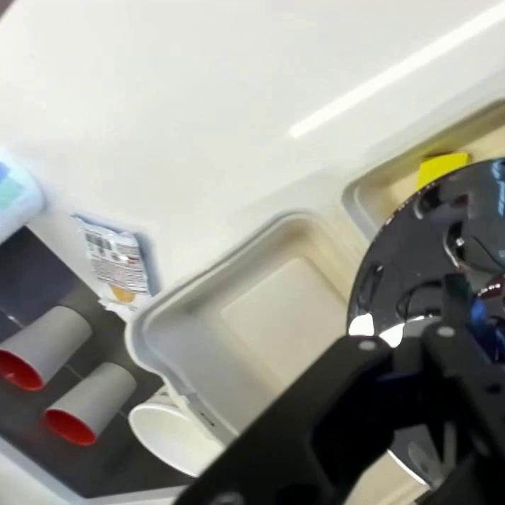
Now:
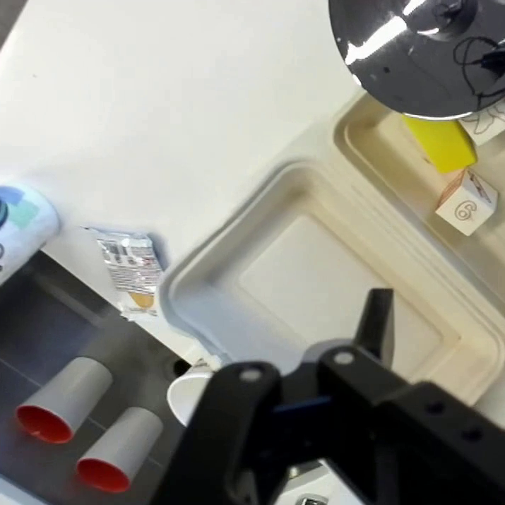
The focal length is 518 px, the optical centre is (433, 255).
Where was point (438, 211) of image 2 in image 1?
hidden
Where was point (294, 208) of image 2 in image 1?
[291, 249]
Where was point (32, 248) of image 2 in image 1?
[12, 229]
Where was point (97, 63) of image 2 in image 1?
[104, 61]
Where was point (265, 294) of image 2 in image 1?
[245, 330]
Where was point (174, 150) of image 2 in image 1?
[174, 161]
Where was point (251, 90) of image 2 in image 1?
[264, 122]
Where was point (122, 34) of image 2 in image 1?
[133, 38]
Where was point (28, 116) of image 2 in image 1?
[25, 96]
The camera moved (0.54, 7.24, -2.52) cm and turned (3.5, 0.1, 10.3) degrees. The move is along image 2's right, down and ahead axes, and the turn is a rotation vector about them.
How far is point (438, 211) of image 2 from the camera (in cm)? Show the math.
In image 1: hidden, so can't triangulate
Depth by eye ≈ 36.7 cm
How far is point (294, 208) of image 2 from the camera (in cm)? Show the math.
In image 1: (291, 249)
Lens distortion: small
Without the rotation = (291, 249) rotated by (-3.5, -0.1, -10.3) degrees = (294, 306)
Shift in y = 306 - 208 = 98 px
Pixels from centre = 306 - 255 = 51 px
Depth = (focal length × move down - pixels from centre × move ahead) / shift = (518 × 7.24 - 51 × (-2.52)) / 98 = (3750.32 - (-128.52)) / 98 = 3878.84 / 98 = 39.6 cm
